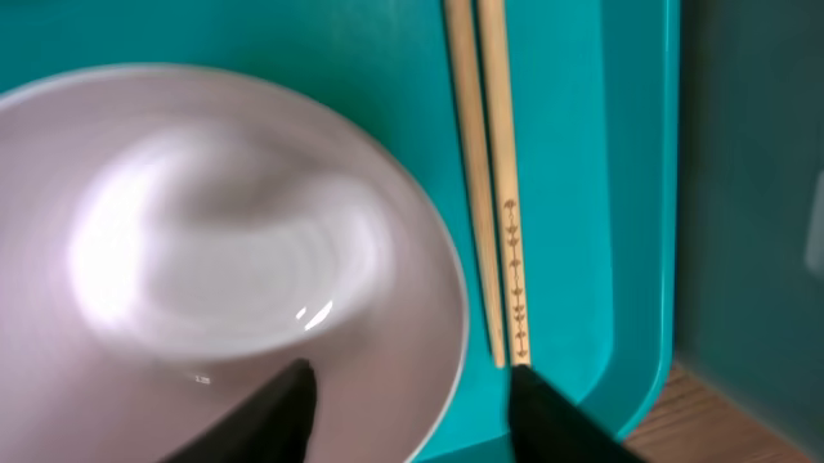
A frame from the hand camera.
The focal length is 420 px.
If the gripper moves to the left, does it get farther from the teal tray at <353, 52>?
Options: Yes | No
No
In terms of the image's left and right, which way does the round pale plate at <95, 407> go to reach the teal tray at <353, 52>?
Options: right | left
right
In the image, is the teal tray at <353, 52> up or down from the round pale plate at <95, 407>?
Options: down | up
up
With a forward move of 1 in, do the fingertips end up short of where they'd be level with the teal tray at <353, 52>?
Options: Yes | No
Yes
